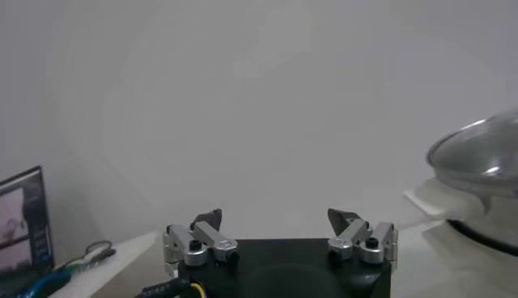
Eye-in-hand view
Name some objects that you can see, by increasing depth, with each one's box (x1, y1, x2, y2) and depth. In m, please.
- white electric pot: [405, 109, 518, 256]; 0.237 m
- black laptop: [0, 167, 53, 298]; 0.631 m

